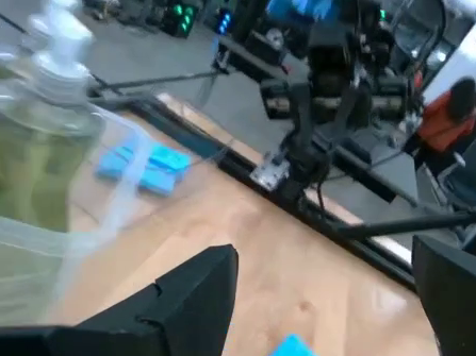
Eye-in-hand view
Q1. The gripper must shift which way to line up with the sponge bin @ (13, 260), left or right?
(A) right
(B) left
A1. (B) left

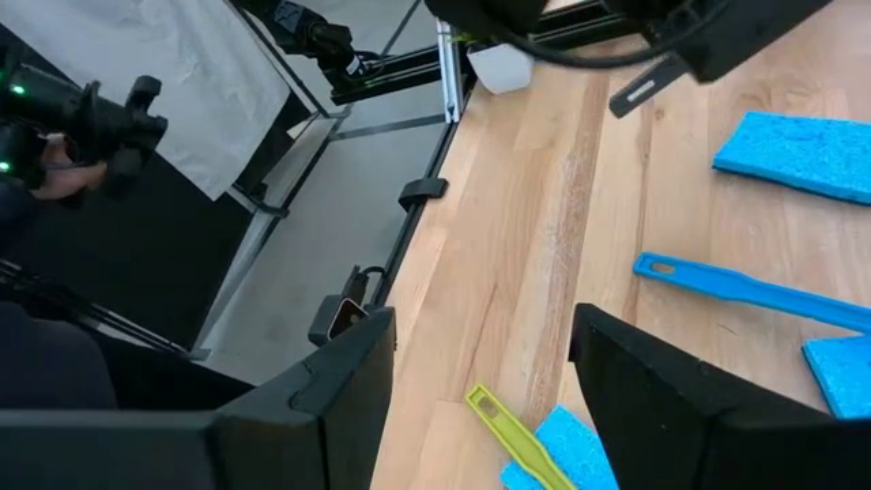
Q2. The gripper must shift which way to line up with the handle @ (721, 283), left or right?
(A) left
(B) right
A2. (B) right

